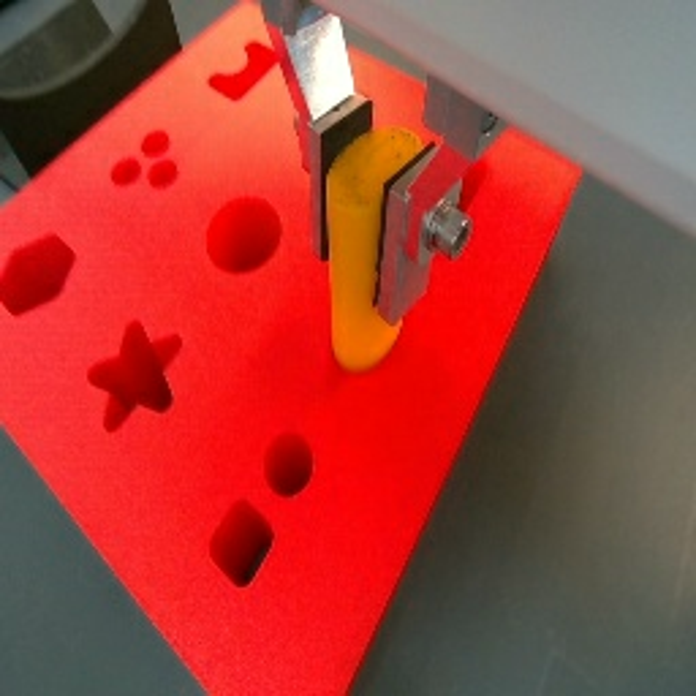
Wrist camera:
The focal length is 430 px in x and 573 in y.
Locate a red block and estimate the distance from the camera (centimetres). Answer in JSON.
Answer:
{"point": [403, 447], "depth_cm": 15.4}
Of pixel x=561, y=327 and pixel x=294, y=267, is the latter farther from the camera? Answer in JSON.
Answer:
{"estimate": false}
